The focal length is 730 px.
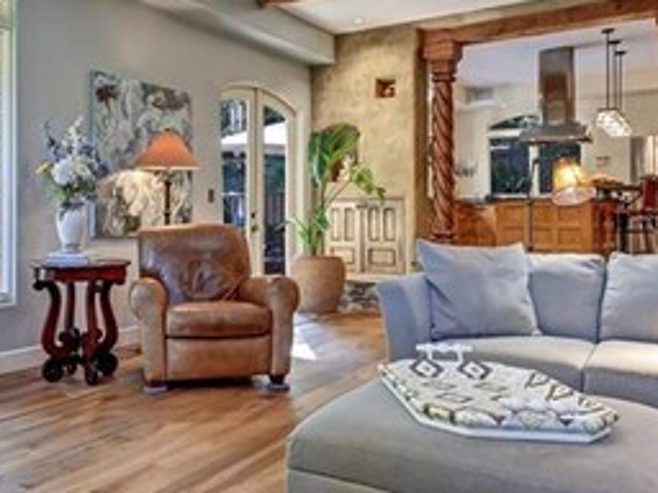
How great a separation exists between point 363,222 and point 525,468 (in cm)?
614

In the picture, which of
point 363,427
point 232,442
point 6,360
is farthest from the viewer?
point 6,360

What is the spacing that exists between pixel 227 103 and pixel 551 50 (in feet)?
13.9

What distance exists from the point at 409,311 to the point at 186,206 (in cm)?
300

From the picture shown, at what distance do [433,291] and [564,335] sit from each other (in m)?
0.60

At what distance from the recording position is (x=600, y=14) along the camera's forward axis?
23.5ft

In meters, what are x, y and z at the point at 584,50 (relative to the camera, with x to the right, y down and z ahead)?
(2.98, -2.42, 9.71)

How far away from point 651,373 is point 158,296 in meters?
2.41

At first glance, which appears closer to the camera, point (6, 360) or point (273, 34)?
point (6, 360)

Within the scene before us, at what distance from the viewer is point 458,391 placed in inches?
95.3

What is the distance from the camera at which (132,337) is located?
5.38 metres

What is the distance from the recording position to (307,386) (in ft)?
14.6

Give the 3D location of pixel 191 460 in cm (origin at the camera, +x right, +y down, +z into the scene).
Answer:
(-59, 90, 305)

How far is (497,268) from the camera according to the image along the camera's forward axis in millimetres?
3847

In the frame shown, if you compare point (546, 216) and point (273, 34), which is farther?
point (546, 216)

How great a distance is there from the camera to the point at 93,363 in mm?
4238

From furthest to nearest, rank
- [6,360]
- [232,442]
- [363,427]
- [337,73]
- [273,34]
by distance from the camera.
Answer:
[337,73] > [273,34] > [6,360] > [232,442] > [363,427]

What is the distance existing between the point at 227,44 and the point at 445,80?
7.98ft

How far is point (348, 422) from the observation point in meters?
2.24

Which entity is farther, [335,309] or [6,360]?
[335,309]

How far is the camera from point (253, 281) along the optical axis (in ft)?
14.9

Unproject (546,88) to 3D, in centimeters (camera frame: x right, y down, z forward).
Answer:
(245, -190, 936)

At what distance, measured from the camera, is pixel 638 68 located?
1077 cm
